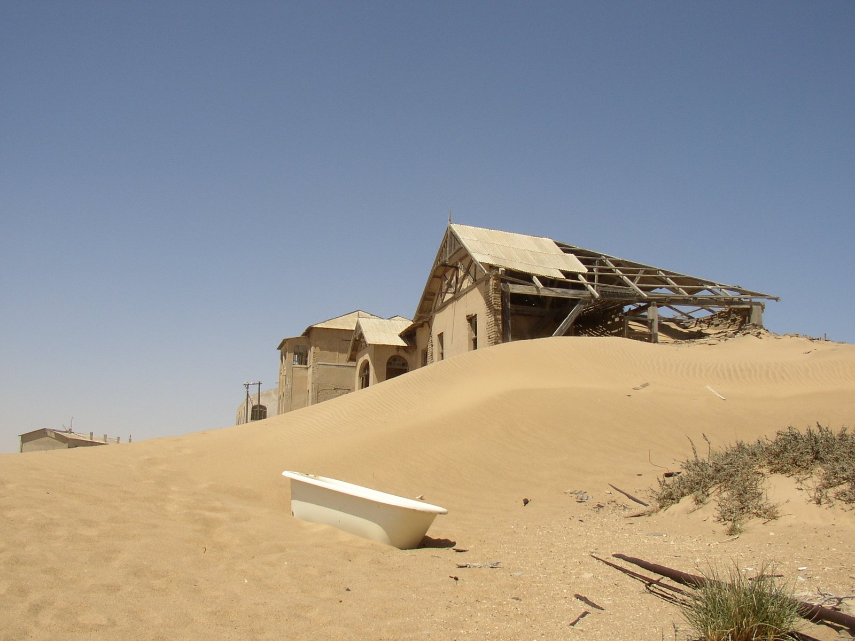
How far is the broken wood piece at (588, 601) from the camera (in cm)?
451.6
